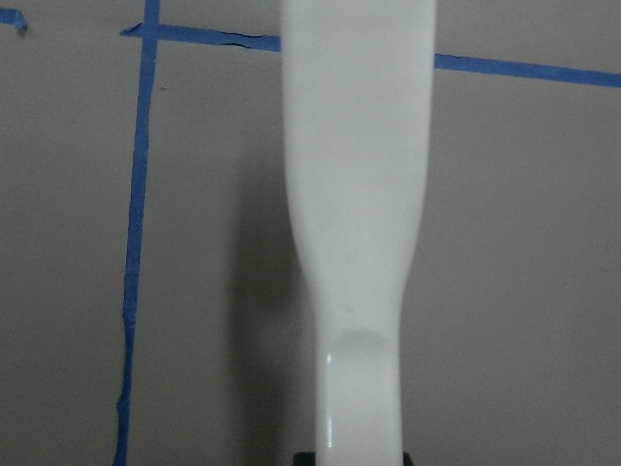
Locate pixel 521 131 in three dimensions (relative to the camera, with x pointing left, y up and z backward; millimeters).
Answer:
(-152, 73, -330)

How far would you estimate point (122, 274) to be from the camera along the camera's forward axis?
1.041 feet

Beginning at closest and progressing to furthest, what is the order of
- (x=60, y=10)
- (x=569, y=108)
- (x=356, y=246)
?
(x=356, y=246)
(x=60, y=10)
(x=569, y=108)

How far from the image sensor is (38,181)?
1.016 feet

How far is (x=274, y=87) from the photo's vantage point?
316mm

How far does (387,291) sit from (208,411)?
0.244 meters

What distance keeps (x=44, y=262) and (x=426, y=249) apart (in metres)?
0.266

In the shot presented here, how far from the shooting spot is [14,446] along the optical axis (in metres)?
0.319

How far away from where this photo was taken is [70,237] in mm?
313

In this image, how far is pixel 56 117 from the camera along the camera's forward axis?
0.308 m

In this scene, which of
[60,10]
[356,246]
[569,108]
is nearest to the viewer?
[356,246]

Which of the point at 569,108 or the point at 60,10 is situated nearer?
the point at 60,10

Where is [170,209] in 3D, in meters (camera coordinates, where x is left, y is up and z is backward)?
(0.097, 0.016, -0.317)

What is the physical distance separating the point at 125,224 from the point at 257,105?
122 millimetres

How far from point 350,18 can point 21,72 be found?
0.277 metres

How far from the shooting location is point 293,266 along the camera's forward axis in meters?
0.325

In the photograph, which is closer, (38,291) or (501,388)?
(38,291)

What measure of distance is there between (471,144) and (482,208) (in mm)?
46

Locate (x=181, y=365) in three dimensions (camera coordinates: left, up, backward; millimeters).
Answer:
(91, -93, -323)

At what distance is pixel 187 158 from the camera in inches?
12.42

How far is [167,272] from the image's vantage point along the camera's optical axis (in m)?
0.319

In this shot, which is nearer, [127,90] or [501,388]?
[127,90]

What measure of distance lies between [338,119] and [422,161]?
2.7 cm
